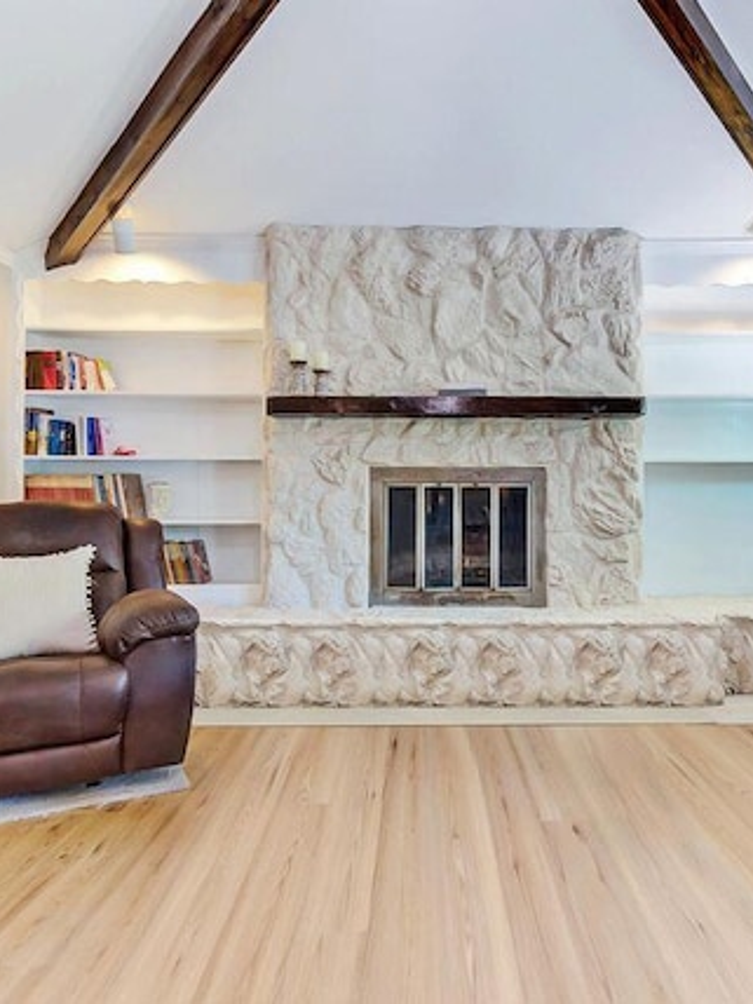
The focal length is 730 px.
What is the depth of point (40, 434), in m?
4.074
